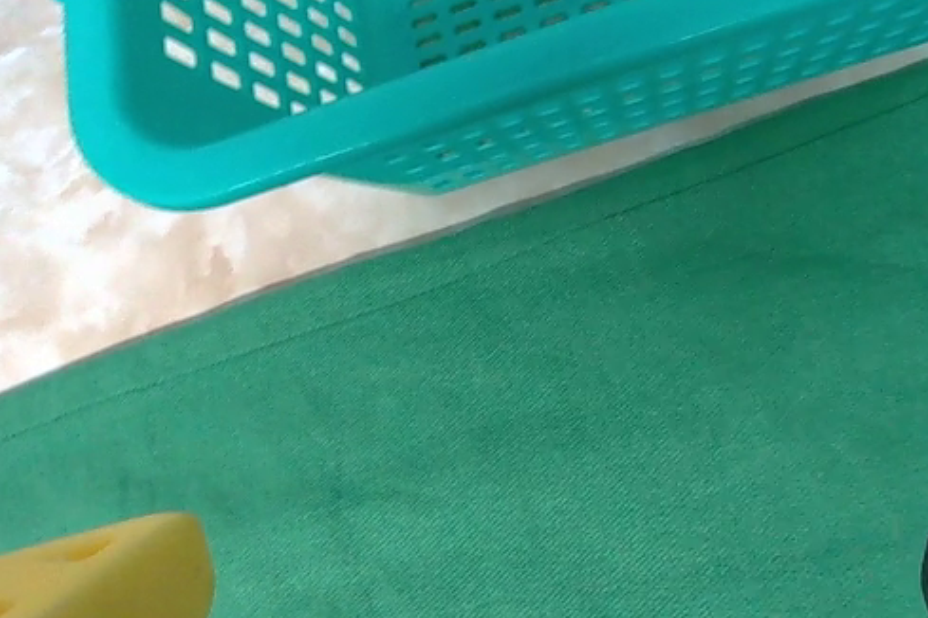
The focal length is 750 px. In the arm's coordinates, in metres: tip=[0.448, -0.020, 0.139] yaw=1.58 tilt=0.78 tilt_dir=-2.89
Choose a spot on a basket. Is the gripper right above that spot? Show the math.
Basket: pixel (534, 90)
Going straight down, the gripper lands at: (675, 521)
Error right in the image ≈ -0.012 m
Error up in the image ≈ 0.080 m
Image right, in the arm's axes = (cos(yaw), sin(yaw)) = (cos(1.58), sin(1.58)) = (-0.009, 1.000)
Image up, in the arm's axes = (-sin(yaw), cos(yaw)) = (-1.000, -0.009)
Move = error right * image right + error up * image up = -0.012 * (-0.009, 1.000) + 0.080 * (-1.000, -0.009) = (-0.080, -0.013) m
Goal = tip + move = (0.448, -0.020) + (-0.080, -0.013) = (0.368, -0.033) m
Distance to move = sqrt((-0.080)^2 + (-0.013)^2) = 0.081 m
Lined up (within 0.02 m)? 0.081 >= 0.02, so no
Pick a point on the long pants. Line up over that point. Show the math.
Long pants: pixel (627, 412)
Going straight down, the gripper lands at: (675, 521)
Error right in the image ≈ -0.013 m
Error up in the image ≈ 0.031 m
Image right, in the arm's axes = (cos(yaw), sin(yaw)) = (cos(1.58), sin(1.58)) = (-0.009, 1.000)
Image up, in the arm's axes = (-sin(yaw), cos(yaw)) = (-1.000, -0.009)
Move = error right * image right + error up * image up = -0.013 * (-0.009, 1.000) + 0.031 * (-1.000, -0.009) = (-0.031, -0.013) m
Goal = tip + move = (0.448, -0.020) + (-0.031, -0.013) = (0.417, -0.033) m
Distance to move = sqrt((-0.031)^2 + (-0.013)^2) = 0.034 m
Lined up before the move (within 0.02 m)? 0.034 >= 0.02, so no
